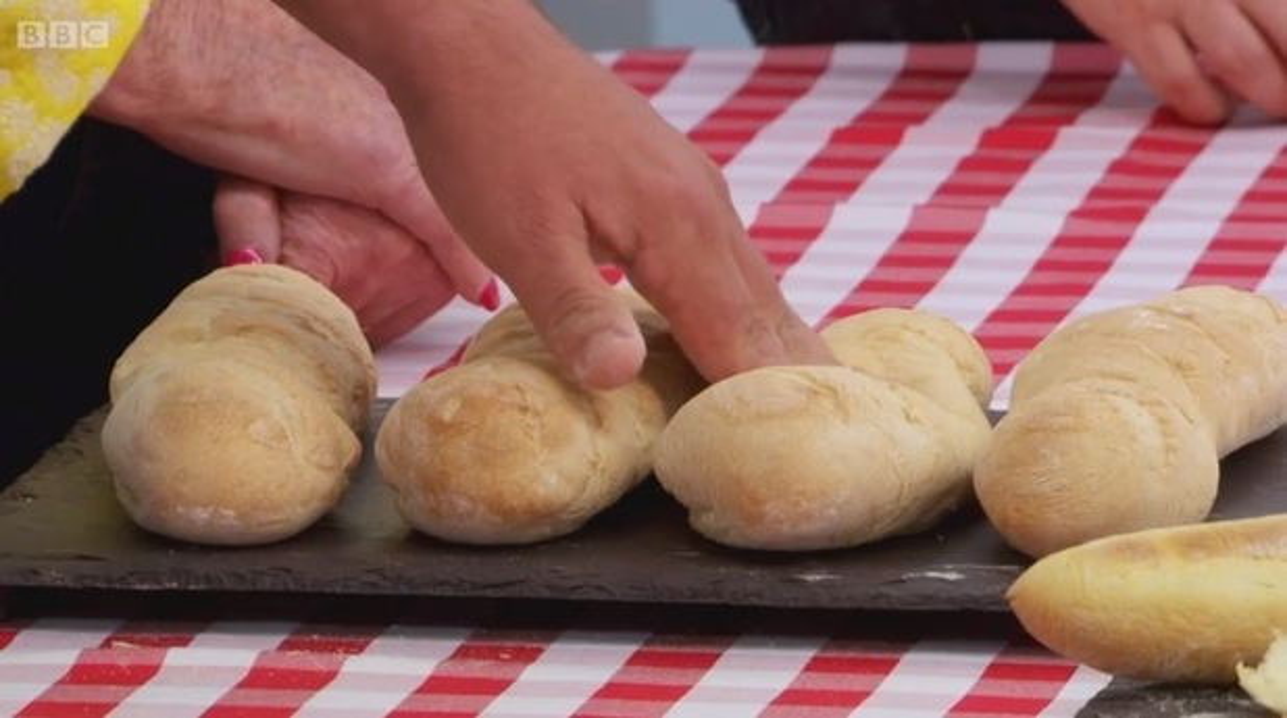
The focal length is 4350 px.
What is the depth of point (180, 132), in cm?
157.4
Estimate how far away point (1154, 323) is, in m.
1.311
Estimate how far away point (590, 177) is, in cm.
127.6
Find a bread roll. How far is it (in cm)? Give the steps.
Pixel: (836, 438)
Endpoints: (677, 496), (990, 383)
Size in the image = sqrt((990 - 677)**2 + (496 - 383)**2) = 333 px
Physical size ~ 9.5 cm
Distance = focal length * physical size / size in the image = 4350 * 9.5 / 333 = 124.1 cm
